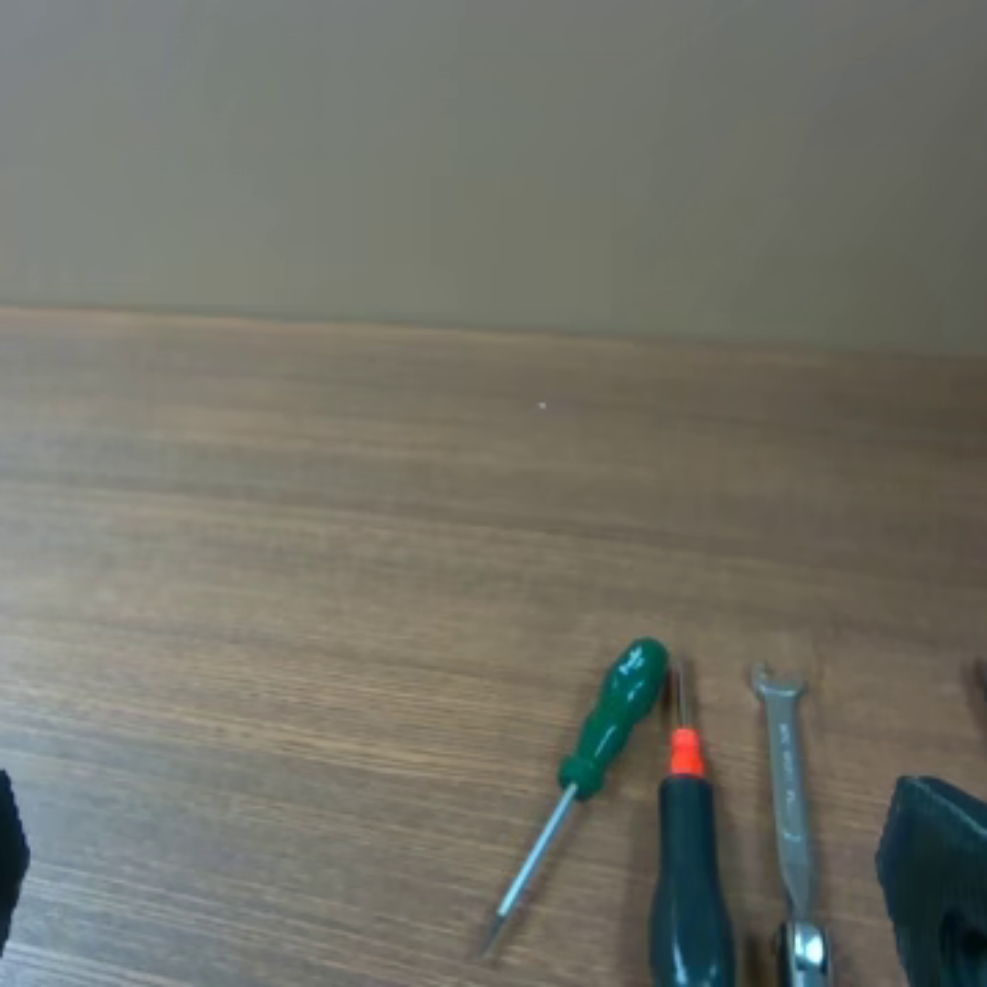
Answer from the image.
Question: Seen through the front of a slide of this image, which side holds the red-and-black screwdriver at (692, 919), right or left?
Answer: Right

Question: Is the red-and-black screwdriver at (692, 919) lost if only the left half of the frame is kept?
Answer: Yes

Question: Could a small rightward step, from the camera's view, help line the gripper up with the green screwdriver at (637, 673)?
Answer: Yes

